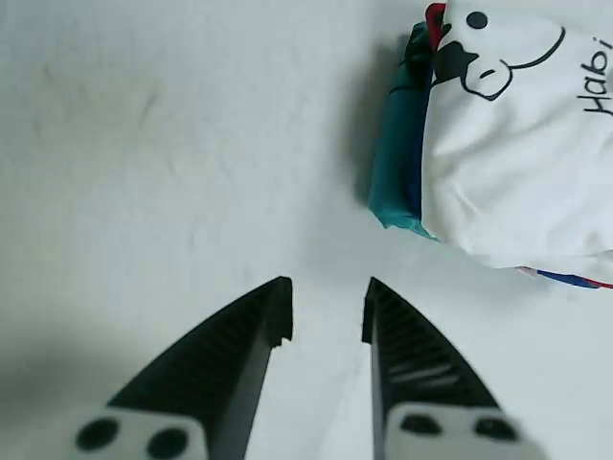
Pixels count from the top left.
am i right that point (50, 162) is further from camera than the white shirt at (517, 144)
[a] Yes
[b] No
[a] Yes
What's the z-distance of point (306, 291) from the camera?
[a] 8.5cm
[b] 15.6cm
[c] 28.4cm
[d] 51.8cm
[c] 28.4cm
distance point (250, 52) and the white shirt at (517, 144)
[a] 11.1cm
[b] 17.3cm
[b] 17.3cm
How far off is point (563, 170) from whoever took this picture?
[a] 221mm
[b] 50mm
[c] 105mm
[a] 221mm
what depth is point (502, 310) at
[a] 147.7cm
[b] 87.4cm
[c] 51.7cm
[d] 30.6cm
[d] 30.6cm
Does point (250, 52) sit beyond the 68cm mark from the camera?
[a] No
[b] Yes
[a] No
